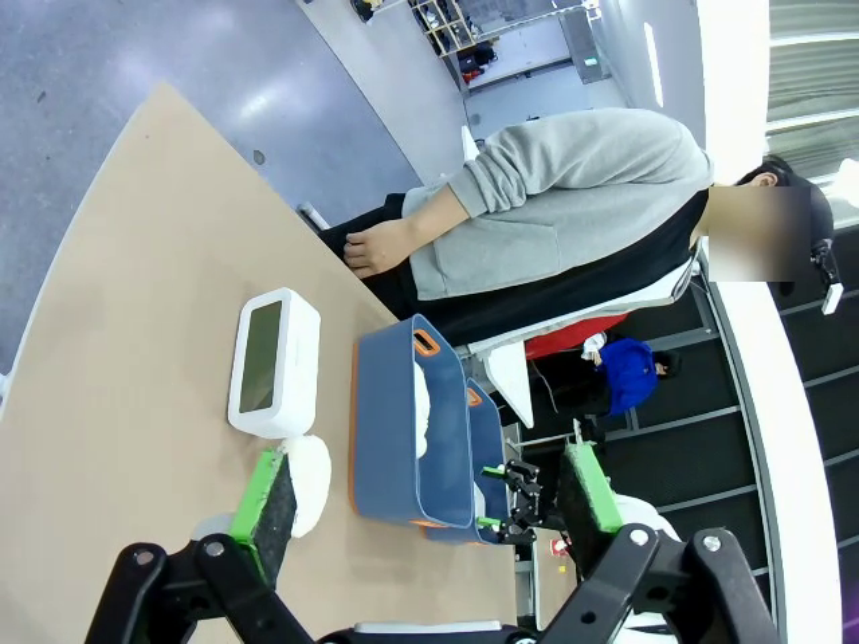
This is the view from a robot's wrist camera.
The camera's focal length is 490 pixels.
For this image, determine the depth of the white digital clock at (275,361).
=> 16.3 inches.
